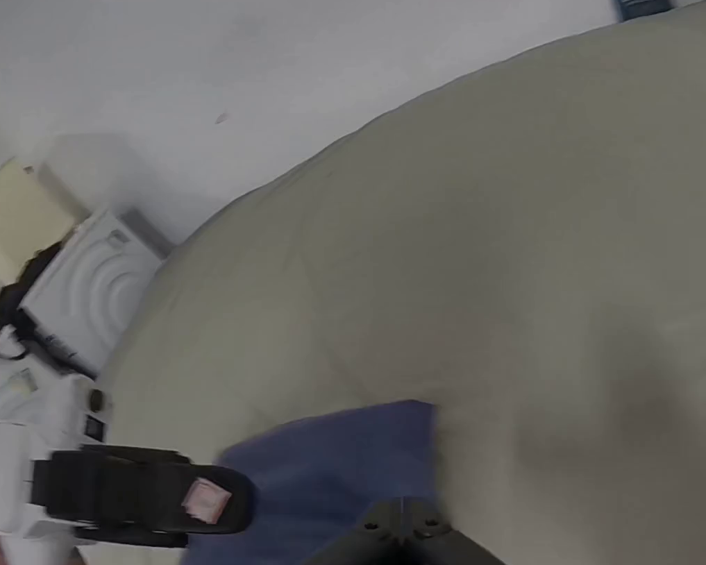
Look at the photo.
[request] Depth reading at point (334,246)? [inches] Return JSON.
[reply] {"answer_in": 22.5}
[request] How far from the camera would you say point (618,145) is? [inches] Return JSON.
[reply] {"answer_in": 14.1}
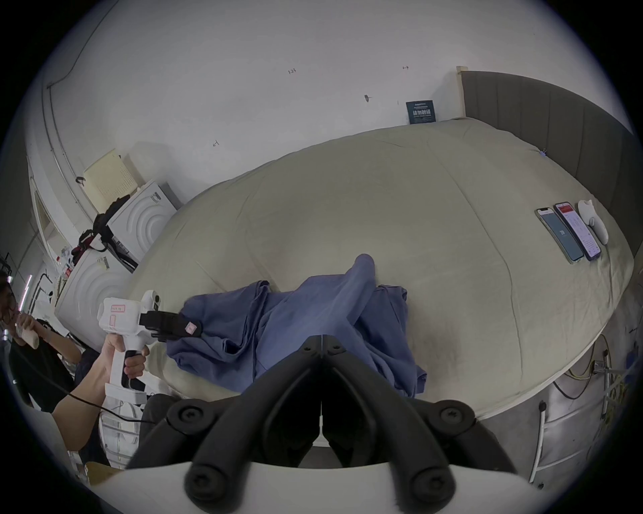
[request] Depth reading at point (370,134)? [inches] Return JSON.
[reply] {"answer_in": 30.7}
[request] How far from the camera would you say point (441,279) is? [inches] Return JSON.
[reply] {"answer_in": 9.1}
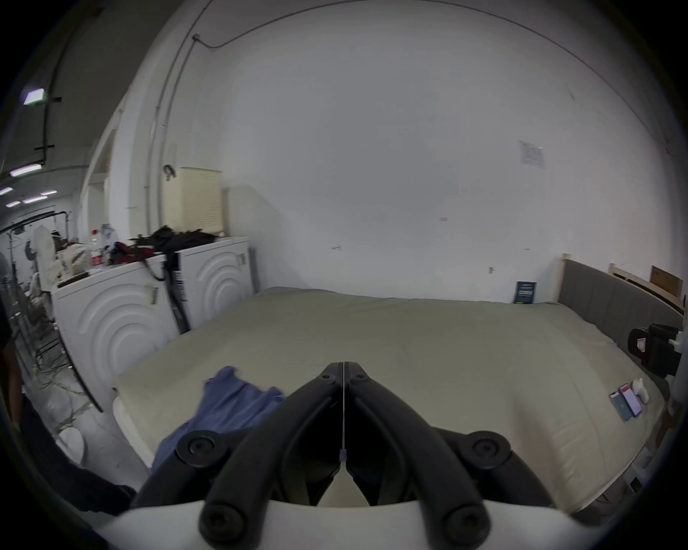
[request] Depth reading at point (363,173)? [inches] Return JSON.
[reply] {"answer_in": 43.5}
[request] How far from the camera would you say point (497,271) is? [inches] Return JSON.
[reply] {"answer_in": 40.8}
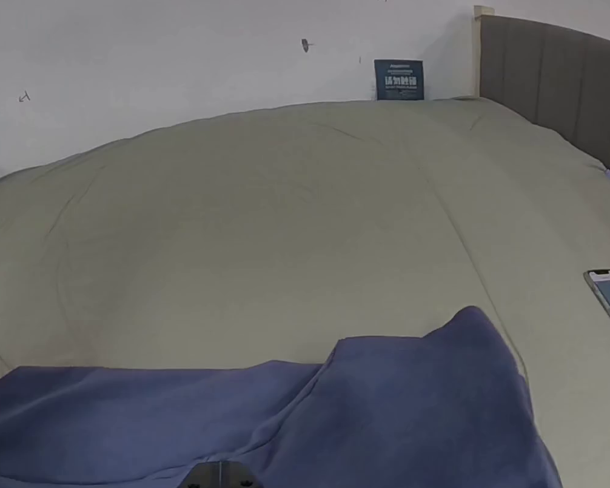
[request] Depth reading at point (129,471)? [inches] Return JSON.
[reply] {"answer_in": 6.9}
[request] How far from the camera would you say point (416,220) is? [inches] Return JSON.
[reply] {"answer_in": 17.0}
